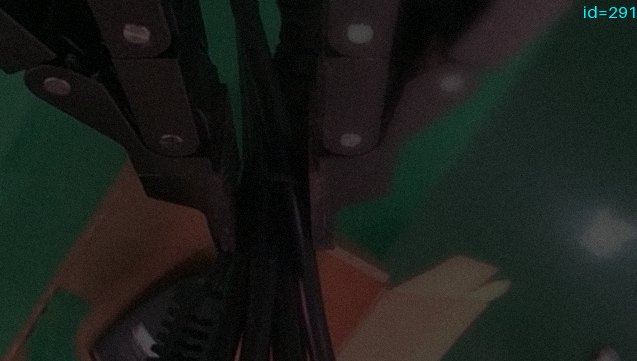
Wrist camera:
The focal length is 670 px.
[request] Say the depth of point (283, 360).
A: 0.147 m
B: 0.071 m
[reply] A
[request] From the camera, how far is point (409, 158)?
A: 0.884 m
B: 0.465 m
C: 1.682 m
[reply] B
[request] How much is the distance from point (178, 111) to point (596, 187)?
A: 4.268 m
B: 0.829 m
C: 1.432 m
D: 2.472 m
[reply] C
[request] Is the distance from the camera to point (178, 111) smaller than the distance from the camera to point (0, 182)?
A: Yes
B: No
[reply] A
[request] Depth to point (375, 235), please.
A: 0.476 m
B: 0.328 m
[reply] A
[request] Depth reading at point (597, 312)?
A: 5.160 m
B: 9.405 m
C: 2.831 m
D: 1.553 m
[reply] D
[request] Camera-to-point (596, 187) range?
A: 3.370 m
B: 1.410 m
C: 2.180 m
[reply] B
